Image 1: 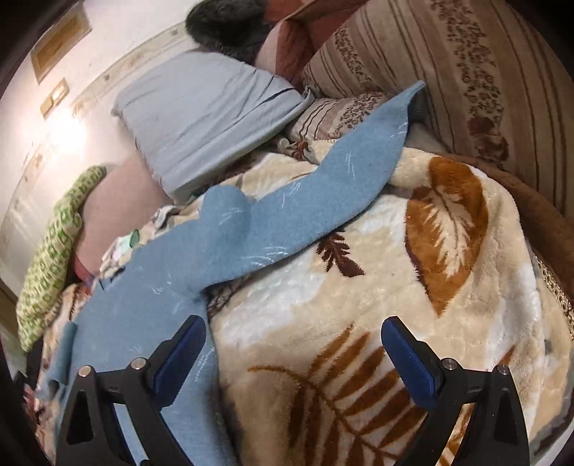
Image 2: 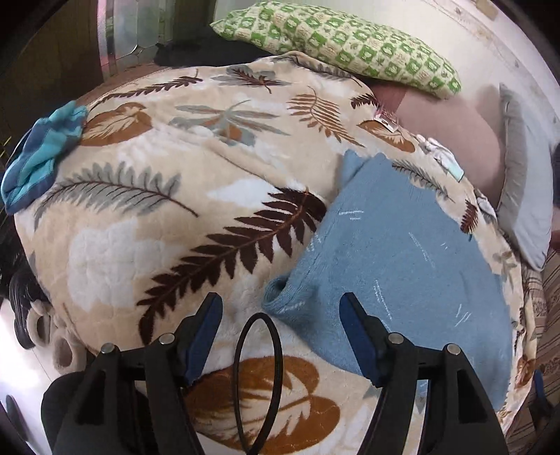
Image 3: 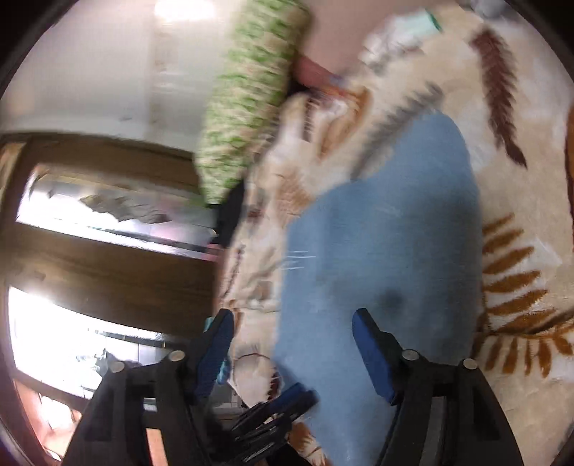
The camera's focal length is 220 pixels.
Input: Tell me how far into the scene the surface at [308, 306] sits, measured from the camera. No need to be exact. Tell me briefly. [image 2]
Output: Maybe 6 inches.
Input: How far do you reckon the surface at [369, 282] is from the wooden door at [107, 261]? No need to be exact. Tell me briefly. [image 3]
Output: ~47 inches
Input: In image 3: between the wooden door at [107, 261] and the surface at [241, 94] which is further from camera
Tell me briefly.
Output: That would be the wooden door at [107, 261].
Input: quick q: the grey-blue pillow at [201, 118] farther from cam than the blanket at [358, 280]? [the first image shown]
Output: Yes.
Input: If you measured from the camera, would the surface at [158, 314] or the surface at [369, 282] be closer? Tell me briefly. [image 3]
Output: I'd say the surface at [369, 282].
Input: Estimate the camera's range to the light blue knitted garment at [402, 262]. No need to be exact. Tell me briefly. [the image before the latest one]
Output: About 9 inches from the camera.
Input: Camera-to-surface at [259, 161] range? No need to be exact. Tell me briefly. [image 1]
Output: 17 inches.
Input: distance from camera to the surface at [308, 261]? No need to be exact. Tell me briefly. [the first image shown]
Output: About 9 inches from the camera.
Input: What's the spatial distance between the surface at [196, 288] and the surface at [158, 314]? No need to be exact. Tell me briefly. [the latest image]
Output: I get 10 inches.
